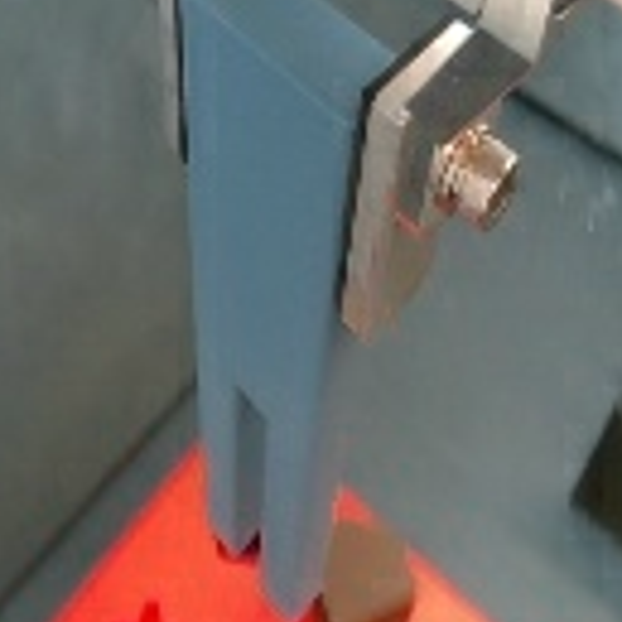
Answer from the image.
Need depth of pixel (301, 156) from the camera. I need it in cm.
12.8 centimetres.

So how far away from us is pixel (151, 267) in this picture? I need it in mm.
460 millimetres.

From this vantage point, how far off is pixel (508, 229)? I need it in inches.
22.3 inches.

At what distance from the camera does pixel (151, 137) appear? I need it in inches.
18.2 inches.

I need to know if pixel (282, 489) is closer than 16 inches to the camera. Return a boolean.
True

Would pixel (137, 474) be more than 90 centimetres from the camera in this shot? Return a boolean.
False

